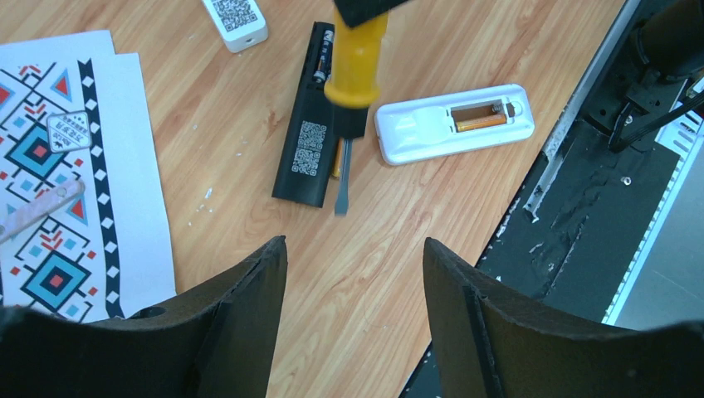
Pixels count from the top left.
- If the white remote at <452, 123> is struck on the side facing toward the black remote at <313, 133>, which way does it get knocked from the camera's view, right or left?
= right
- Going sideways from the right border of the picture to the black remote at <313, 133>, would the path cross the white remote at <452, 123>'s horizontal position?
= yes
